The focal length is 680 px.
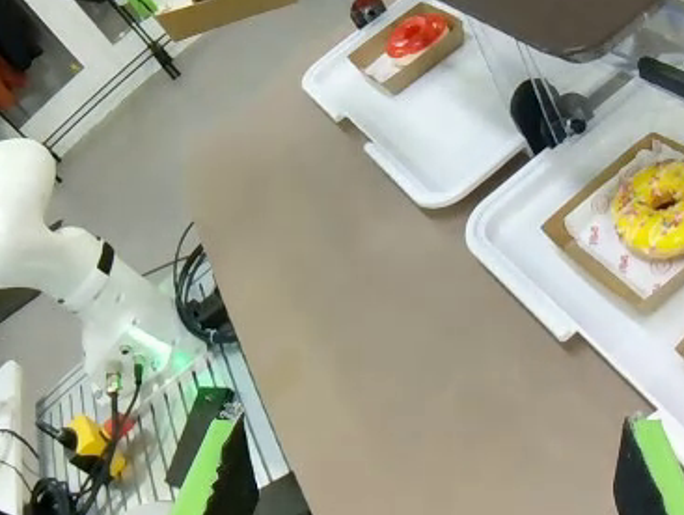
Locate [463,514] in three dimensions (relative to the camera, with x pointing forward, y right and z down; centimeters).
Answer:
(48.8, 9.0, 19.6)

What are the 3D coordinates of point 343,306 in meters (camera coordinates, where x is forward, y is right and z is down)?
(0.694, 0.002, 0.051)

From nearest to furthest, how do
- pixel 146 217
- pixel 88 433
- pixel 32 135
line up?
pixel 88 433
pixel 146 217
pixel 32 135

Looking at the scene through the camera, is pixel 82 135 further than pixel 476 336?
Yes

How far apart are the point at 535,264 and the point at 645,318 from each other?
118 millimetres

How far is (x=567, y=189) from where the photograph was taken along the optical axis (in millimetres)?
605

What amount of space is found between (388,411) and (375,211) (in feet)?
0.827

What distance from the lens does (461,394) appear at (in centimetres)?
55.4

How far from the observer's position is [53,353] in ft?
9.150

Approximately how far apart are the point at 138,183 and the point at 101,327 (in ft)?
7.452

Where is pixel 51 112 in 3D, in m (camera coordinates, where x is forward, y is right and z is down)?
(3.925, -1.831, -0.884)

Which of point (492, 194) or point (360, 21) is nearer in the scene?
point (492, 194)

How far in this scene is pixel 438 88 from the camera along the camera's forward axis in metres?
0.821

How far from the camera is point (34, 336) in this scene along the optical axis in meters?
2.989

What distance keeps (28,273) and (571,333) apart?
71.9cm

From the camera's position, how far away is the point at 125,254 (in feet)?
9.112

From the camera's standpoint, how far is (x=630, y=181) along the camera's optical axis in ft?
1.787

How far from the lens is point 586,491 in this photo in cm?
44.3

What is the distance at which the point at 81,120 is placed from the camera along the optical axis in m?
4.019

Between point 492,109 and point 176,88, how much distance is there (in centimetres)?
319.9

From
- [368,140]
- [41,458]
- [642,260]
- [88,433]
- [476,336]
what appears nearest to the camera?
[642,260]

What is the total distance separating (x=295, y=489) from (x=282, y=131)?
1.666 ft

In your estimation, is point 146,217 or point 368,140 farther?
point 146,217
